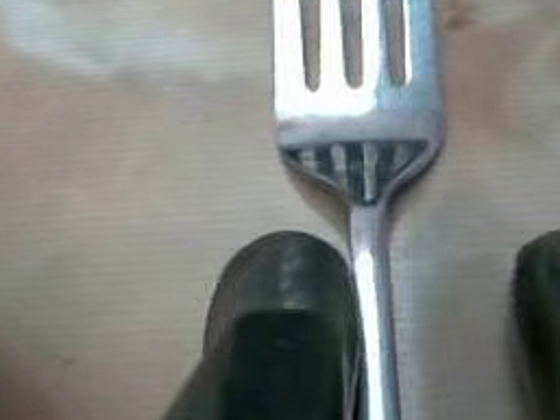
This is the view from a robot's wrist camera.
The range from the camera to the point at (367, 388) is 98 mm.
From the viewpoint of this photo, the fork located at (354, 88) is 126 mm away.
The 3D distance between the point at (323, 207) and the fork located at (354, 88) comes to 19 mm.
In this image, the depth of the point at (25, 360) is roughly 106 mm.
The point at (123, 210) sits 117 mm from the camera.
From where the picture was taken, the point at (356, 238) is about 112 mm away.
